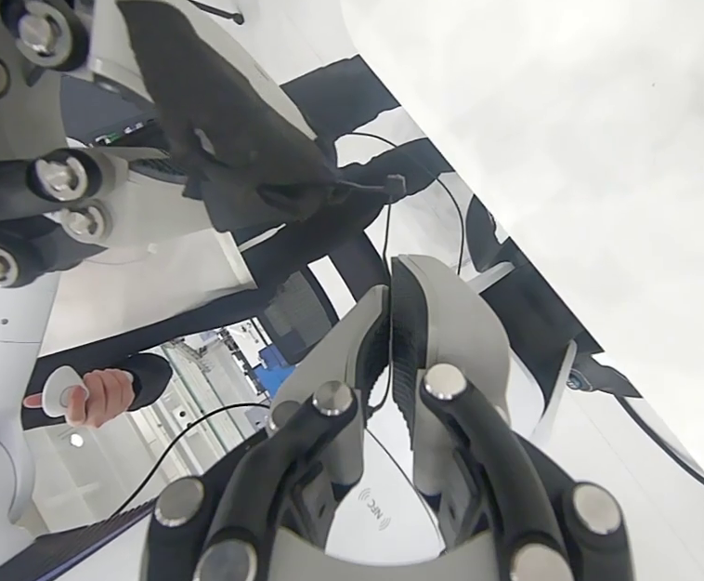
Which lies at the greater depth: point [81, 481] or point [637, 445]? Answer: It's point [81, 481].
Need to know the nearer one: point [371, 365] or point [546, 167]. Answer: I'd say point [371, 365].
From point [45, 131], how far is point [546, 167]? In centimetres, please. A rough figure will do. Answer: About 33 cm.
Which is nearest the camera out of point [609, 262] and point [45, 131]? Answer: The nearer one is point [45, 131].
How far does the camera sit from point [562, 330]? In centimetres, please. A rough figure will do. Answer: Its depth is about 76 cm.
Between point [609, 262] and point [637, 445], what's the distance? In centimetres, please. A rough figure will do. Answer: About 147 cm, straight-line.
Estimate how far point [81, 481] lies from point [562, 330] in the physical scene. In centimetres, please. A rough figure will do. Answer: 470 cm
